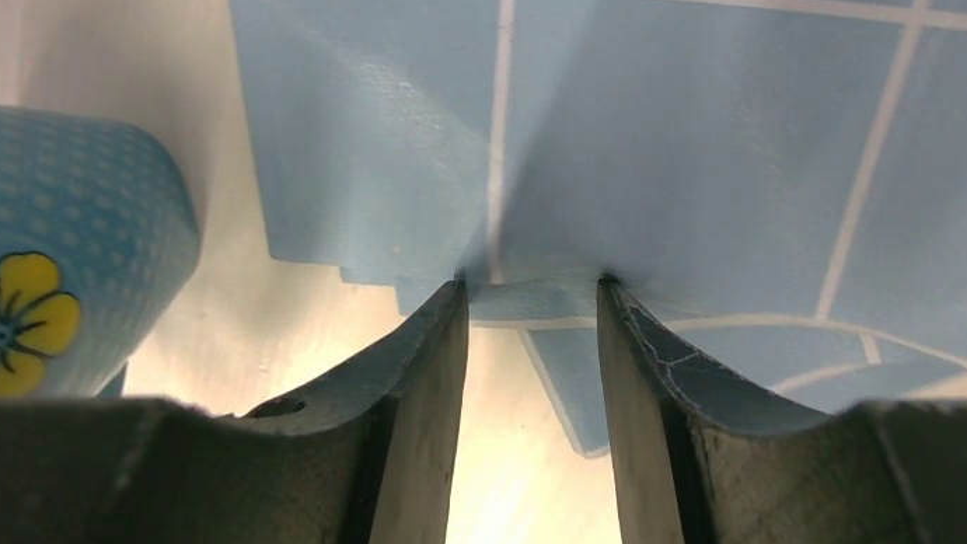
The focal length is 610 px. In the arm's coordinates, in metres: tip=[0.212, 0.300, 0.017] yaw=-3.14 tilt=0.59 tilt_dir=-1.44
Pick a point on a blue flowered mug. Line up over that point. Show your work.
Blue flowered mug: at (70, 225)
Going straight down, the gripper lands at: (533, 276)
Error right in the picture ~ -0.082 m
Error up in the picture ~ 0.027 m
Picture right, in the arm's axes = (cos(yaw), sin(yaw)) = (cos(-3.14), sin(-3.14)) = (-1.000, -0.002)
Picture up, in the arm's axes = (-sin(yaw), cos(yaw)) = (0.002, -1.000)
Move = error right * picture right + error up * picture up = -0.082 * (-1.000, -0.002) + 0.027 * (0.002, -1.000) = (0.082, -0.027) m
New position = tip + move = (0.212, 0.300) + (0.082, -0.027) = (0.294, 0.273) m
Distance to move = sqrt(0.082**2 + (-0.027)**2) = 0.086 m
Already lined up (within 0.02 m)? 0.086 >= 0.02, so no
